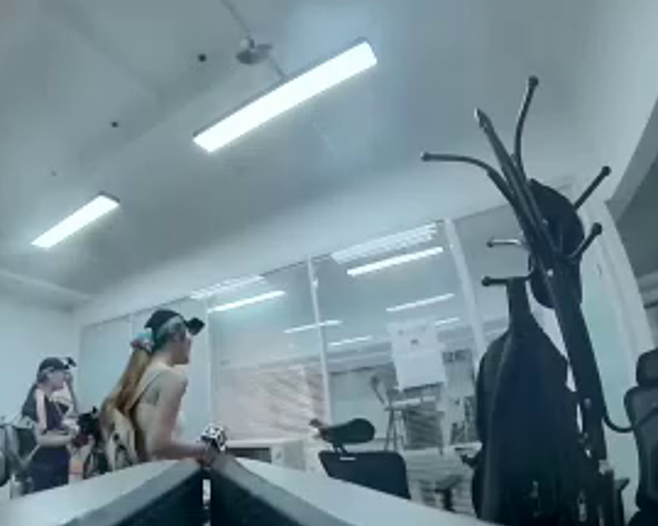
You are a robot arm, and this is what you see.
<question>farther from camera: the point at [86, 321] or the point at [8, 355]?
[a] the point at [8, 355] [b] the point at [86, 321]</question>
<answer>[b] the point at [86, 321]</answer>
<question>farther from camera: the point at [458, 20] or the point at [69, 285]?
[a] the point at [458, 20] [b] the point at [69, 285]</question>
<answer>[b] the point at [69, 285]</answer>
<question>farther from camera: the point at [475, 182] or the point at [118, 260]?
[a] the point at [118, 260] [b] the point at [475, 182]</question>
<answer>[a] the point at [118, 260]</answer>
